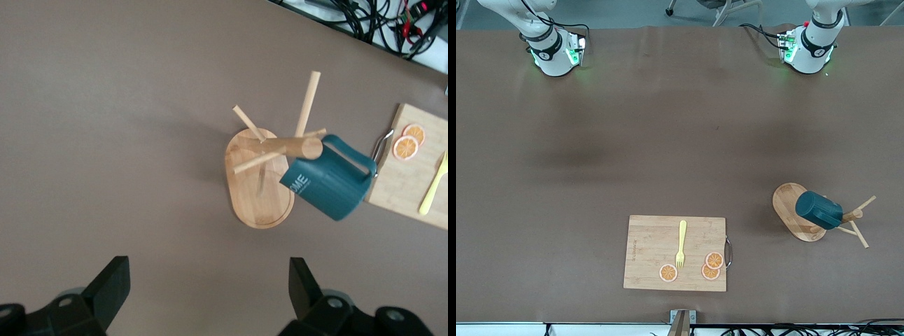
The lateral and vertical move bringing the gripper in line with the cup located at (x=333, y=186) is 6 inches to the right and 1 inch up.
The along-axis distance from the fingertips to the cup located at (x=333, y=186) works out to 7 inches.
